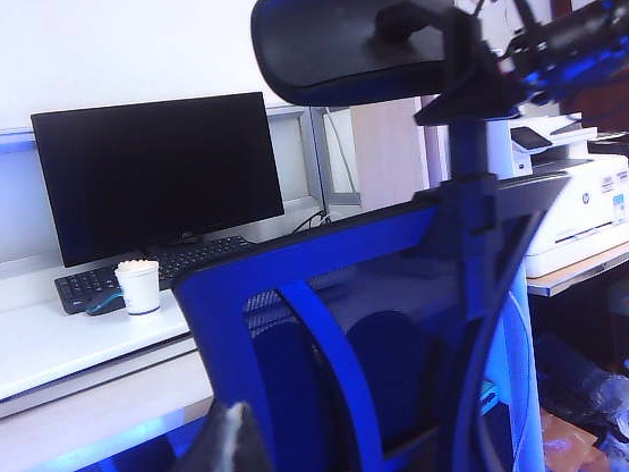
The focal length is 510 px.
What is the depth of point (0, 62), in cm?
109.1
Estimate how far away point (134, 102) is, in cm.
123.9
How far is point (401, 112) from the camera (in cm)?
105.3
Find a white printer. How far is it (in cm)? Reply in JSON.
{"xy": [588, 219], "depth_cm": 114.0}
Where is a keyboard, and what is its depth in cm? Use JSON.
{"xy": [79, 287], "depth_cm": 104.5}
